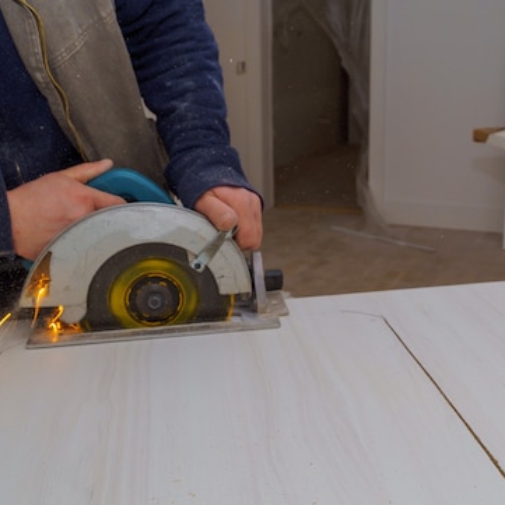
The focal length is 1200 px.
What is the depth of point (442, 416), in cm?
117.9
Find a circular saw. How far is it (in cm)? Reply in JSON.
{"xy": [143, 273], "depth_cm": 135.6}
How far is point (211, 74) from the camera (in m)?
1.69
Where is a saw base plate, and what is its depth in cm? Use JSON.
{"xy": [192, 328], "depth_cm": 137.7}
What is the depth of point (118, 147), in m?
1.66
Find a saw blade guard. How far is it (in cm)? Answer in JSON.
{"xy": [118, 237], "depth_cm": 132.8}
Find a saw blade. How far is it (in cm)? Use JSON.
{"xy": [153, 291], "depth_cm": 137.1}
